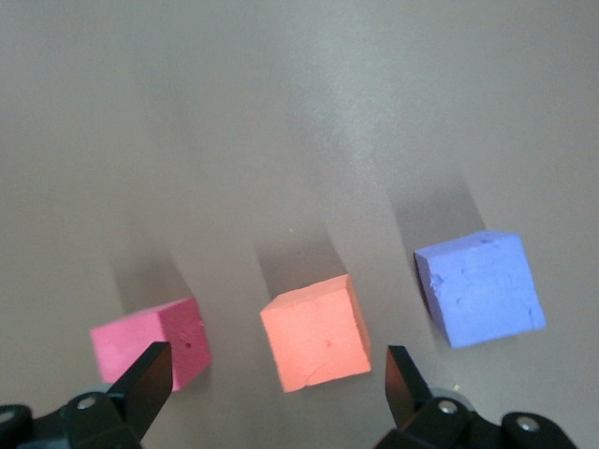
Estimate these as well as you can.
[request] Does the extended centerline of the gripper come within 3.8 centimeters of the orange block located at (316, 332)?
[reply] yes
[request] What planar move lines the claw up with the purple cube located at (480, 287), no forward motion? Answer in cm. Digits only. Count right and up as positive.
[reply] (12.4, 1.9)
[request] How far ahead, along the approach direction, is the orange block located at (316, 332) from the gripper fingers? Answer in cm. Digits only.
[reply] 8.4
[request] The purple cube located at (480, 287) — how far ahead of the fingertips along the approach axis? Answer in cm. Digits only.
[reply] 6.8
